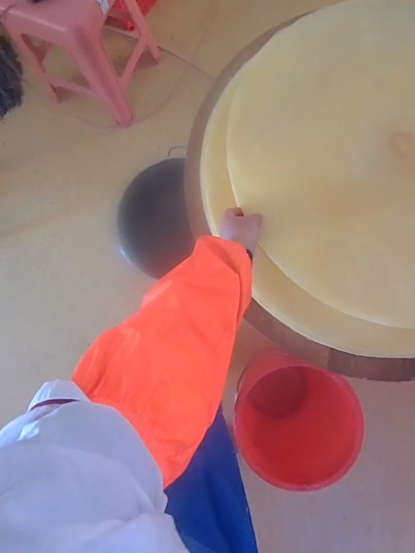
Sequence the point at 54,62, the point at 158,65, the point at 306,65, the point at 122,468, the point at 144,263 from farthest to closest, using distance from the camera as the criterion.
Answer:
1. the point at 158,65
2. the point at 54,62
3. the point at 144,263
4. the point at 306,65
5. the point at 122,468

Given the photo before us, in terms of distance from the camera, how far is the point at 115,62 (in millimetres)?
1146

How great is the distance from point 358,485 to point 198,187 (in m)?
1.121

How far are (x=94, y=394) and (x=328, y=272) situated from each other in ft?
1.580

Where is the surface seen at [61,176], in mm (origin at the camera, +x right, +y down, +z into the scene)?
(-545, -384, 1183)

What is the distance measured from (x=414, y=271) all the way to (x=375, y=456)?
2.713 feet

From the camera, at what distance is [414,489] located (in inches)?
46.23

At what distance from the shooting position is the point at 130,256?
901mm

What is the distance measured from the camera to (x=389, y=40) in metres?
0.594

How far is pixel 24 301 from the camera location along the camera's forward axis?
4.232 ft

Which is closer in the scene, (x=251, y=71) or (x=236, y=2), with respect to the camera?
(x=251, y=71)

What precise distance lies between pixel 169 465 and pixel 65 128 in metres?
1.246

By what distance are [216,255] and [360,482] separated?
1.117m

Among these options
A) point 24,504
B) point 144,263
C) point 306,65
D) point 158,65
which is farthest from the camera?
point 158,65

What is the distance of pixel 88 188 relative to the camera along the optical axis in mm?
1224

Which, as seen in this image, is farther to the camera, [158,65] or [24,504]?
[158,65]

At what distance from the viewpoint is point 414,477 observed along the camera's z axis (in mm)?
1167

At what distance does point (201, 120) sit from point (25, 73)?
2.987 ft

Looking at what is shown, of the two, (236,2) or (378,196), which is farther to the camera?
(236,2)

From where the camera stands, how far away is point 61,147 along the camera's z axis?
45.79 inches

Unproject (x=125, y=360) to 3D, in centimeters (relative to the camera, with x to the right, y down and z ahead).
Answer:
(-6.4, 6.2, 27.0)

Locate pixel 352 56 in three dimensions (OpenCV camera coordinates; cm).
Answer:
(29.1, -44.5, 59.5)

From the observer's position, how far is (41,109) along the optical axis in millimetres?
1127
